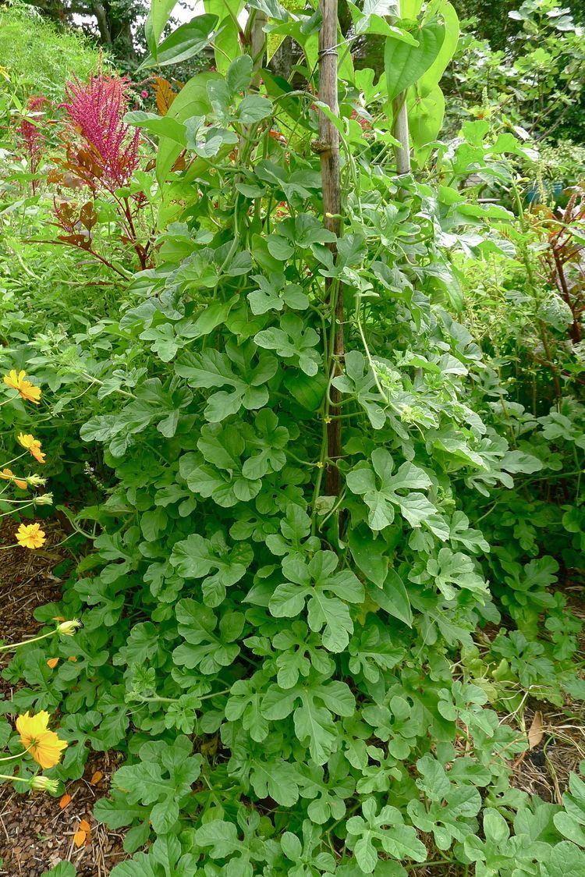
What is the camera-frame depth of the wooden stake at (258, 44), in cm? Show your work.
Opposite edges: (258, 11), (257, 86)
Actual size parallel to the image plane ~ 14.8 cm
Size in pixels = sqrt((258 - 257)**2 + (86 - 11)**2) = 75 px
Focal length ~ 560 px
Depth = focal length * actual size / size in pixels = 560 * 14.8 / 75 = 110.5 cm
